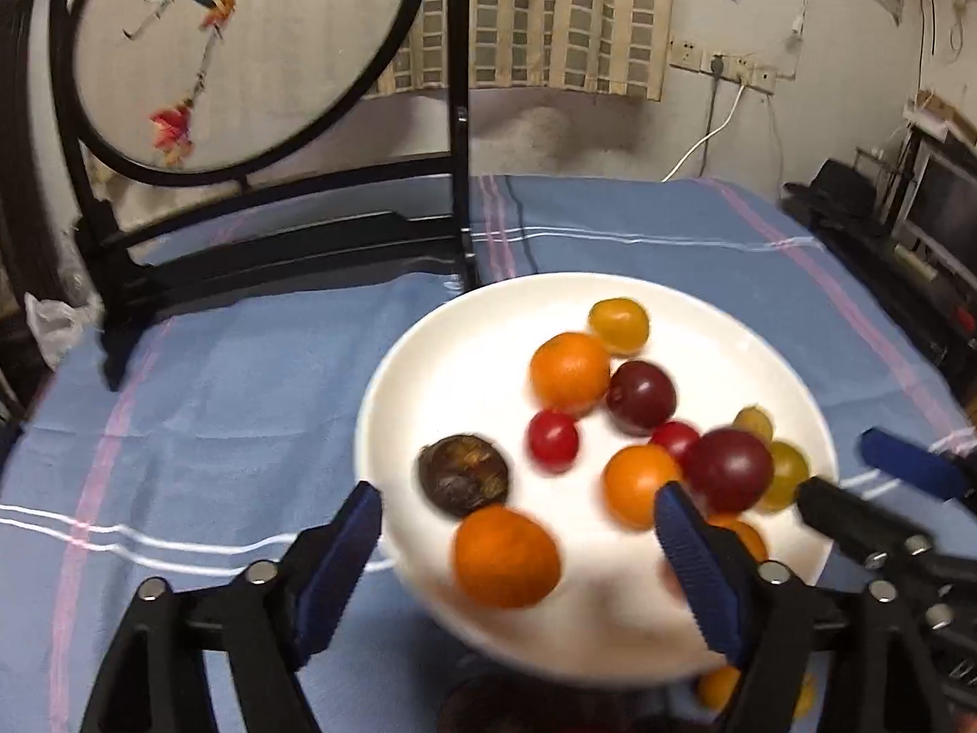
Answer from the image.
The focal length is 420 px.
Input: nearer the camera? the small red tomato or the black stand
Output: the small red tomato
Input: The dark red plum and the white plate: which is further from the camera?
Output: the white plate
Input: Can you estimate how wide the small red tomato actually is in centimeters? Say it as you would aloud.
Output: three centimetres
